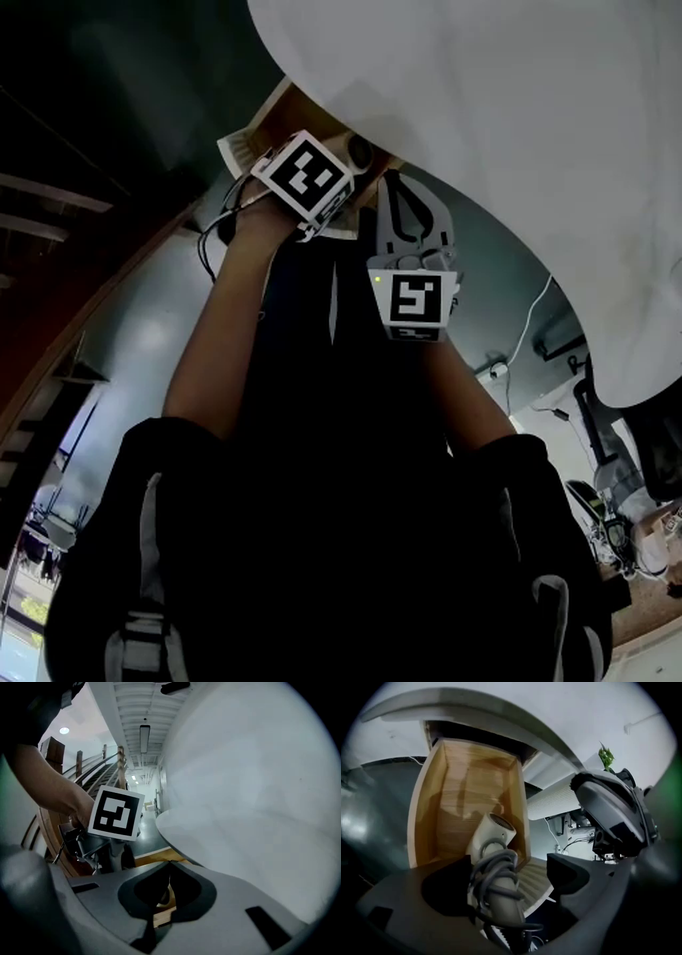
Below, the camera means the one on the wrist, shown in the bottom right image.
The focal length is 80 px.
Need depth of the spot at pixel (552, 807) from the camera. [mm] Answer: 711 millimeters
